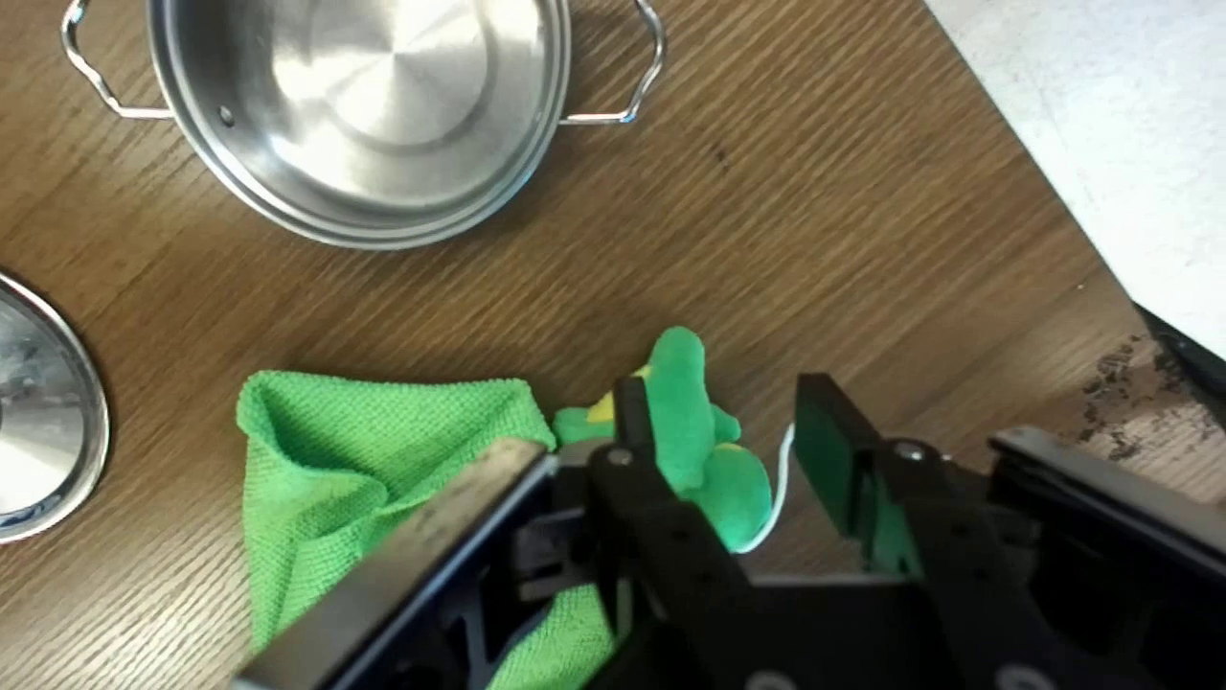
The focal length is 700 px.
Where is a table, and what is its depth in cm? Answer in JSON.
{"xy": [785, 241], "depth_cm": 22.0}
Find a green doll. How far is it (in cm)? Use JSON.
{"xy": [683, 426], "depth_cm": 18.6}
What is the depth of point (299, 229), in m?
0.193
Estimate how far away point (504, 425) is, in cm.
21.8
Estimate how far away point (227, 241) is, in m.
0.215
